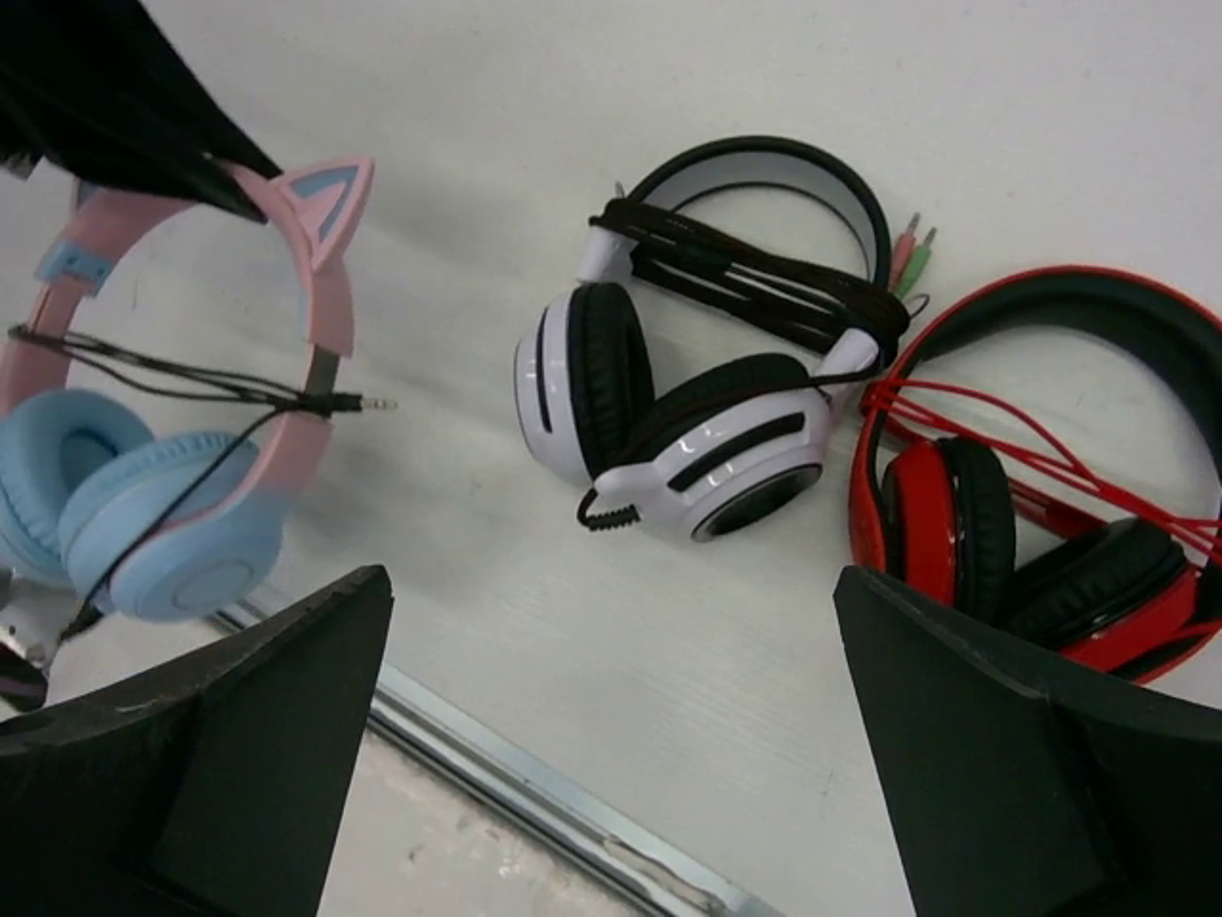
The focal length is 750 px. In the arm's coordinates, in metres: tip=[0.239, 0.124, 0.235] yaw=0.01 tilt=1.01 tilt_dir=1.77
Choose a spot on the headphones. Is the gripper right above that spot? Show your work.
Headphones: at (711, 457)
Going straight down, the gripper lands at: (751, 574)
Error right in the image ≈ -0.005 m
Error up in the image ≈ 0.047 m
Image right, in the arm's axes = (cos(yaw), sin(yaw)) = (cos(0.01), sin(0.01)) = (1.000, 0.010)
Image up, in the arm's axes = (-sin(yaw), cos(yaw)) = (-0.010, 1.000)
Move = error right × image right + error up × image up = -0.005 × (1.000, 0.010) + 0.047 × (-0.010, 1.000) = (-0.005, 0.047) m
Target = tip + move = (0.239, 0.124) + (-0.005, 0.047) = (0.234, 0.171) m
Length of the move = √((-0.005)² + 0.047²) = 0.047 m
Lined up (within 0.02 m)? 0.047 ≥ 0.02, so no
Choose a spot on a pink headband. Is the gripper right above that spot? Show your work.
Pink headband: at (316, 205)
Going straight down, the gripper lands at: (751, 574)
Error right in the image ≈ -0.159 m
Error up in the image ≈ 0.154 m
Image right, in the arm's axes = (cos(yaw), sin(yaw)) = (cos(0.01), sin(0.01)) = (1.000, 0.010)
Image up, in the arm's axes = (-sin(yaw), cos(yaw)) = (-0.010, 1.000)
Move = error right × image right + error up × image up = -0.159 × (1.000, 0.010) + 0.154 × (-0.010, 1.000) = (-0.161, 0.152) m
Target = tip + move = (0.239, 0.124) + (-0.161, 0.152) = (0.078, 0.276) m
Length of the move = √((-0.161)² + 0.152²) = 0.221 m
Lined up (within 0.02 m)? 0.221 ≥ 0.02, so no
